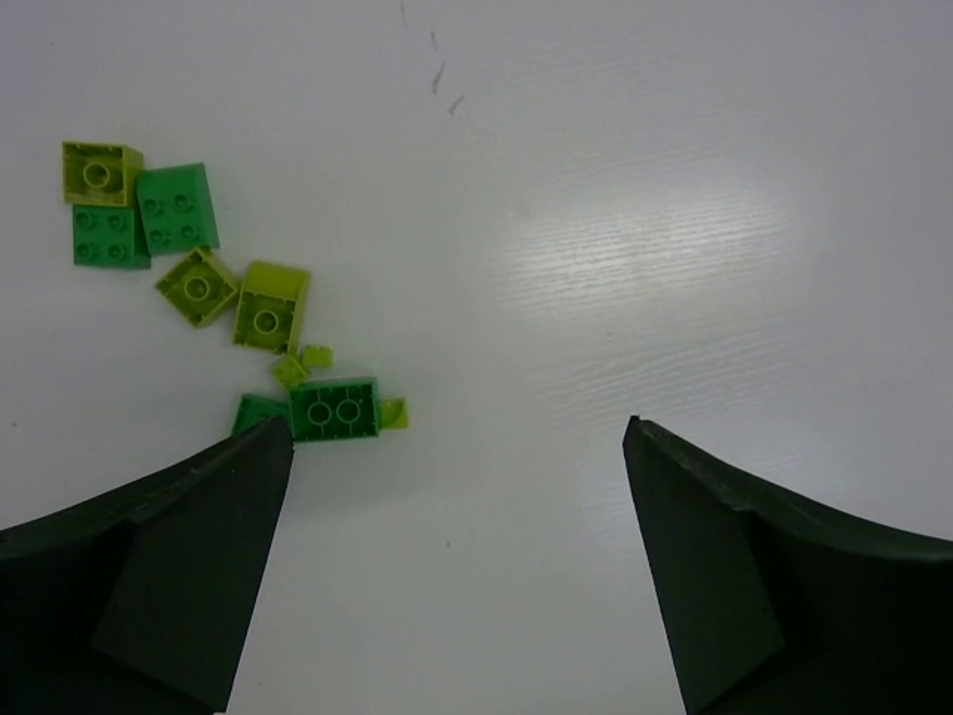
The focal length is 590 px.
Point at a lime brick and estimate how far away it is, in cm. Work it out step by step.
Pixel: (200, 286)
Edge pixels: (177, 310), (223, 265)
Apparent size = sqrt((223 - 177)^2 + (310 - 265)^2) = 64 px
Actual size: about 3.6 cm
Depth = focal length * actual size / apparent size = 590 * 3.6 / 64 = 33.2 cm
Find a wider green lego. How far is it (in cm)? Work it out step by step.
Pixel: (273, 297)
Edge pixels: (263, 349), (278, 265)
Apparent size = sqrt((278 - 263)^2 + (349 - 265)^2) = 85 px
Actual size: about 4.7 cm
Depth = focal length * actual size / apparent size = 590 * 4.7 / 85 = 32.6 cm
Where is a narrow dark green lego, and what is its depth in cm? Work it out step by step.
Pixel: (173, 197)
Edge pixels: (169, 168), (182, 251)
Apparent size = sqrt((182 - 169)^2 + (251 - 168)^2) = 84 px
Actual size: about 4.4 cm
Depth = focal length * actual size / apparent size = 590 * 4.4 / 84 = 30.9 cm
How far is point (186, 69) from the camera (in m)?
0.32
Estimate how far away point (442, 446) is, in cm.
35.3
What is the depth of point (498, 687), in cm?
37.5
